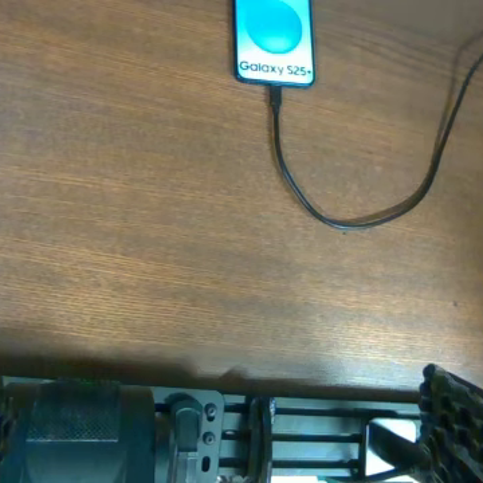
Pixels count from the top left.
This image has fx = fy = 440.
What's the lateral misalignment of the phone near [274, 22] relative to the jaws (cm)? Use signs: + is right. 5.0
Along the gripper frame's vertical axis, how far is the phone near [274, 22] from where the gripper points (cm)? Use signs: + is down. -7.9
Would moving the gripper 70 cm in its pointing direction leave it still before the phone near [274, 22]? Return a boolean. False
